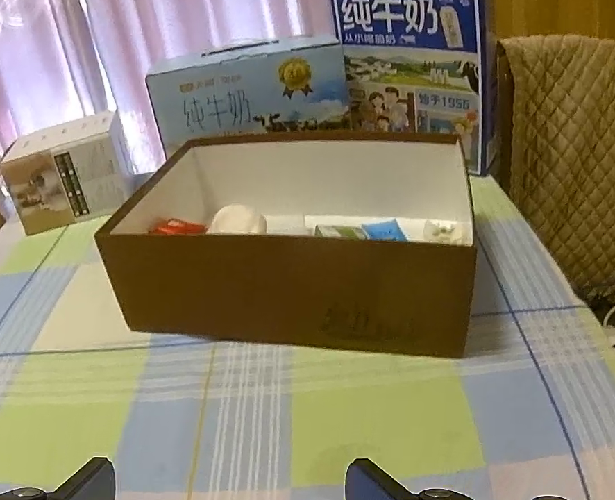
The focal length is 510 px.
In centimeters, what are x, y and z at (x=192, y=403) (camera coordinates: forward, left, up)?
(42.4, 9.8, -13.0)

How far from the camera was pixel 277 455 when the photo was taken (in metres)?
0.368

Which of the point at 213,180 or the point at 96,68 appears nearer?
the point at 213,180

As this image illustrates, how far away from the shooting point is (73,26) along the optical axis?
1430mm

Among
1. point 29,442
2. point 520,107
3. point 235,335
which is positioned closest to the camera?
point 29,442

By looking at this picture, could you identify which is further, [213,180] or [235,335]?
[213,180]

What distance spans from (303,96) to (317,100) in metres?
0.021

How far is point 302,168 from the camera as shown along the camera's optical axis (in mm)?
639

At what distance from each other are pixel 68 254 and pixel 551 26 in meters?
0.846

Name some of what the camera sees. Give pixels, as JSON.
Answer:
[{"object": "red packet", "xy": [175, 226]}, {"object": "blue carton", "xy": [385, 230]}]

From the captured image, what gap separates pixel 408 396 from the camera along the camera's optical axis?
0.409m

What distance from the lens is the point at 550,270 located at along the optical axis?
1.762 feet

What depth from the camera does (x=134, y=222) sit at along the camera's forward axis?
520 mm

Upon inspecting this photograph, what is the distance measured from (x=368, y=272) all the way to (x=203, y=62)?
1.382ft

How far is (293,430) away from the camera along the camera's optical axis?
0.389m

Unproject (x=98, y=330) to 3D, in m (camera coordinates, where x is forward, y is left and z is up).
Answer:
(0.522, 0.224, -0.082)

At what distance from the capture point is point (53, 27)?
1.437 m

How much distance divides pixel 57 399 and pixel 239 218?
9.95 inches
